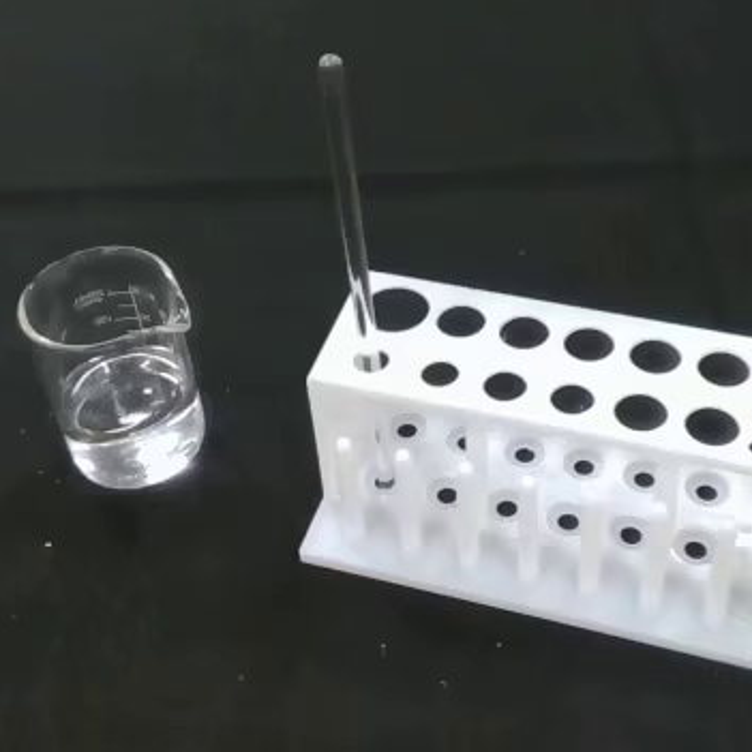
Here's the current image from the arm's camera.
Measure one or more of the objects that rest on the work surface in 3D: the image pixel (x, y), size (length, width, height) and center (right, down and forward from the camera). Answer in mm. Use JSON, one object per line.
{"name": "glass beaker", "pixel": [108, 326], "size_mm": [68, 67, 98], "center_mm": [-118, -4, 620]}

